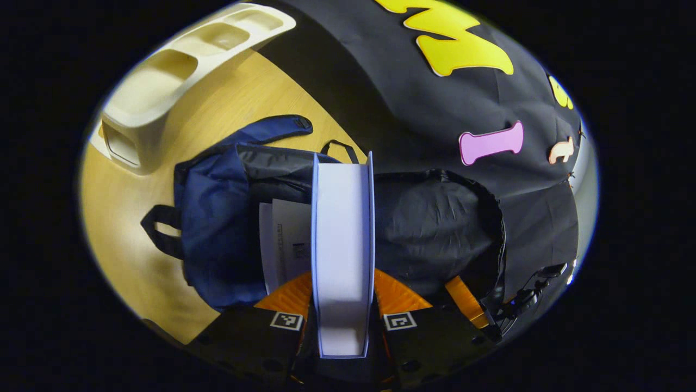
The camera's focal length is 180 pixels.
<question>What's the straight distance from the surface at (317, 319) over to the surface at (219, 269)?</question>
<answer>About 152 millimetres apart.</answer>
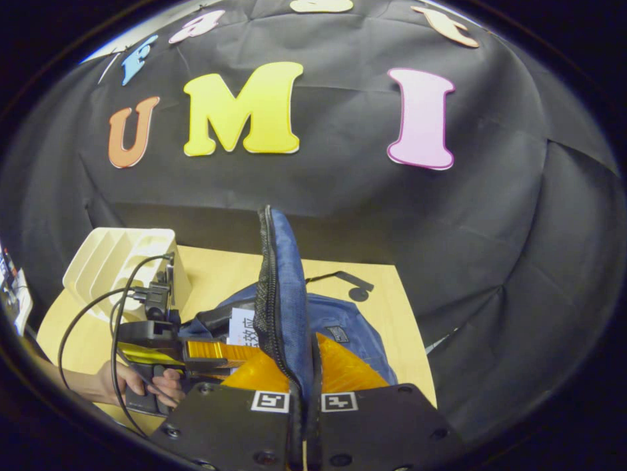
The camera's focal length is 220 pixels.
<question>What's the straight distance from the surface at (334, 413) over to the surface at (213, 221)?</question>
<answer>About 698 millimetres apart.</answer>
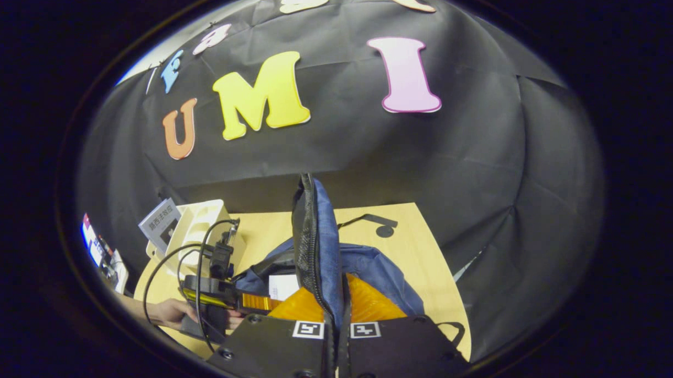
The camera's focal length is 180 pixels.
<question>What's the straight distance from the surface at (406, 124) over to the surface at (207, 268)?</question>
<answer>About 687 millimetres apart.</answer>
